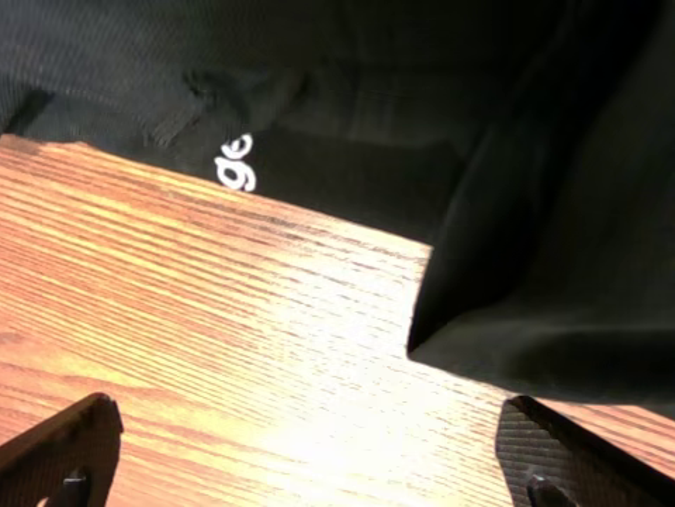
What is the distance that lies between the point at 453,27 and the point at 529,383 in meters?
0.09

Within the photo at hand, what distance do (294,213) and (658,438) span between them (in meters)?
0.12

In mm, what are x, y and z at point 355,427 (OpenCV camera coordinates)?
(6, 62, 164)

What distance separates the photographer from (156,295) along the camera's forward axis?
16.2 cm

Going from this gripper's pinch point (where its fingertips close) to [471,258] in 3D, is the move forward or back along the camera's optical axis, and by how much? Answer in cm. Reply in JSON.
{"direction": "forward", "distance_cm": 1.7}

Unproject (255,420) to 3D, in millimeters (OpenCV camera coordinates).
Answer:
(-33, 66, 178)

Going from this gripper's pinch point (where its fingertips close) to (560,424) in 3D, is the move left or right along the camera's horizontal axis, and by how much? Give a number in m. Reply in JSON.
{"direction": "right", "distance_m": 0.044}

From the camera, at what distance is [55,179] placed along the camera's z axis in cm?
15.1

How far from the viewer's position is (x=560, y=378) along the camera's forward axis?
11.7cm

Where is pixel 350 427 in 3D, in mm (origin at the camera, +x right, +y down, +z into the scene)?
(5, 63, 165)

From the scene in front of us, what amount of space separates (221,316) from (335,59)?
97 millimetres

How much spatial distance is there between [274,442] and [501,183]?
0.440 ft

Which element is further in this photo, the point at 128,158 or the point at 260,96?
the point at 128,158

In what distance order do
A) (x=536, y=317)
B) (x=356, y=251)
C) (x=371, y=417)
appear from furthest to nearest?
(x=371, y=417) > (x=356, y=251) > (x=536, y=317)

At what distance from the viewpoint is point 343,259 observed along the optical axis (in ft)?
0.44

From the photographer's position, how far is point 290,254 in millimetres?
139

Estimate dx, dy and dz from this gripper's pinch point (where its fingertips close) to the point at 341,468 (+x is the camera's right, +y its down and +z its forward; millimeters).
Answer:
(8, 48, 82)

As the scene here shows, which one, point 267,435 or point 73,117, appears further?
point 267,435

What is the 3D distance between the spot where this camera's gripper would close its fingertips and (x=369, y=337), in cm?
5.4

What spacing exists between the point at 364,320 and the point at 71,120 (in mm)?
107

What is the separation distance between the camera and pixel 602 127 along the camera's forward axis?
9.4 cm

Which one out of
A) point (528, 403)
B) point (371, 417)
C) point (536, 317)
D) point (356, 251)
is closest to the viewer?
point (528, 403)

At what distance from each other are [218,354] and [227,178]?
0.07m

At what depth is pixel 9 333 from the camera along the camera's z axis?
198 mm

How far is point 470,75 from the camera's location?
9.4 centimetres

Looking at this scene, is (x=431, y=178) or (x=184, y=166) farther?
(x=184, y=166)

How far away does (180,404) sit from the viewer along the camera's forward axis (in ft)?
0.61
